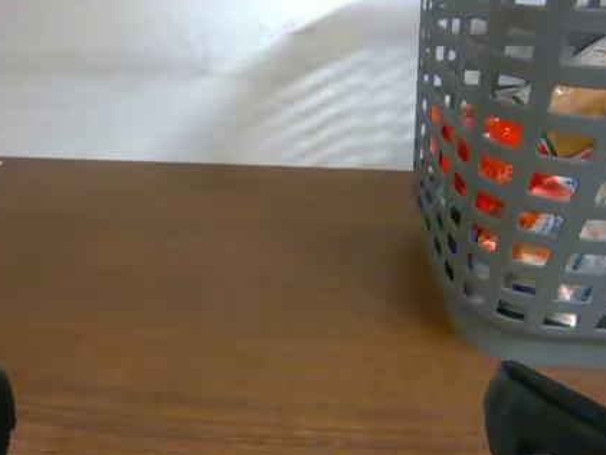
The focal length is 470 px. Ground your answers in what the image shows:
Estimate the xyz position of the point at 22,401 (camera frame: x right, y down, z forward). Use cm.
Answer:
(-18.2, 11.3, 28.7)

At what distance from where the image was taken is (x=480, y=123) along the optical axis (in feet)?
0.884

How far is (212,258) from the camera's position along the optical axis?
436mm

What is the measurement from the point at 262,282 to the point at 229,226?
0.341 ft

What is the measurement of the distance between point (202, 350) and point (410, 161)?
396mm

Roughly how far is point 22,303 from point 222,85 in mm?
348

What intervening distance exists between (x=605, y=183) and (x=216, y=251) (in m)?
0.310

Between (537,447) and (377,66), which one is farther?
(377,66)

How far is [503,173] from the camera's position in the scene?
0.277 metres

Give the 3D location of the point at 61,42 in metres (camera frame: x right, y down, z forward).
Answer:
(-0.305, -0.234, 0.560)

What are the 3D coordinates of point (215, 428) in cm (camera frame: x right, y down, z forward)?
(-5.4, 12.2, 28.0)

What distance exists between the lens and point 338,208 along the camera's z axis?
0.530 m

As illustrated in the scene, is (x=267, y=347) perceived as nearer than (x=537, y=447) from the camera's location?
No

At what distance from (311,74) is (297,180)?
13.0 centimetres

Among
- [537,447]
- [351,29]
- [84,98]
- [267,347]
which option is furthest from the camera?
[84,98]

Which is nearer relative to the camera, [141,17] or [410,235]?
[410,235]

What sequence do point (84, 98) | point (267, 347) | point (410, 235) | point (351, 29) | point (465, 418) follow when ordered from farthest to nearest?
1. point (84, 98)
2. point (351, 29)
3. point (410, 235)
4. point (267, 347)
5. point (465, 418)

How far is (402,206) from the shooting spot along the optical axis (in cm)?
53.8

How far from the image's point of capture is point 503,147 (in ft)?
0.846

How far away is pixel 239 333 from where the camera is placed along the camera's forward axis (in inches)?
13.83

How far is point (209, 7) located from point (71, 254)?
12.67 inches

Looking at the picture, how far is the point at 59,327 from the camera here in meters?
0.346

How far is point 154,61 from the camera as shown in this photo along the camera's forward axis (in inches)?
22.39
